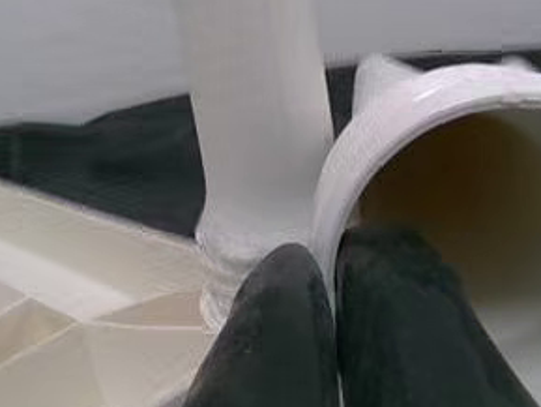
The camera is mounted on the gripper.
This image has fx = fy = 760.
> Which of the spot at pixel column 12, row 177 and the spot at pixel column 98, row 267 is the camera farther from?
spot at pixel column 12, row 177
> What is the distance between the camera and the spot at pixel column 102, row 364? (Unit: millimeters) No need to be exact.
212
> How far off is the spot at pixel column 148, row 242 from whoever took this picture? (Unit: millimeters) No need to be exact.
261
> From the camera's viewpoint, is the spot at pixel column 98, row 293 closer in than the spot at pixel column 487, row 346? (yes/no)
no
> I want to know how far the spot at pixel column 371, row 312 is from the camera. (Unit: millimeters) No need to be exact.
73
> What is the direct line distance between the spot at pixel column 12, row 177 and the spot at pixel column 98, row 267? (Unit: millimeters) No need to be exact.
133
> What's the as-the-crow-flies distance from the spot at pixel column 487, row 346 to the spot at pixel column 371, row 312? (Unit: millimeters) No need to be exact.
12
